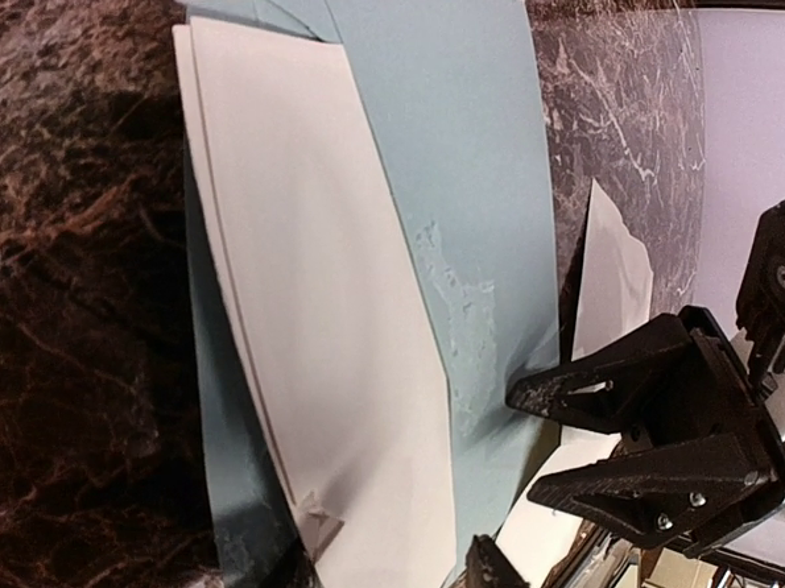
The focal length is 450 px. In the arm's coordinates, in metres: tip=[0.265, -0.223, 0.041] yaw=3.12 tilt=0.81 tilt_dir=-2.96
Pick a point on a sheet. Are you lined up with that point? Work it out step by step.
Sheet: pixel (347, 379)
Where the gripper would land if lowered straight down: (324, 512)
Error right in the image ~ 0.010 m
Error up in the image ~ 0.034 m
Image right, in the arm's axes = (cos(yaw), sin(yaw)) = (cos(3.12), sin(3.12)) = (-1.000, 0.022)
Image up, in the arm's axes = (-sin(yaw), cos(yaw)) = (-0.022, -1.000)
Move = error right * image right + error up * image up = 0.010 * (-1.000, 0.022) + 0.034 * (-0.022, -1.000) = (-0.011, -0.034) m
Goal = tip + move = (0.265, -0.223) + (-0.011, -0.034) = (0.254, -0.257) m
Distance to move = sqrt((-0.011)**2 + (-0.034)**2) = 0.036 m
Lined up (within 0.02 m)? 0.036 >= 0.02, so no
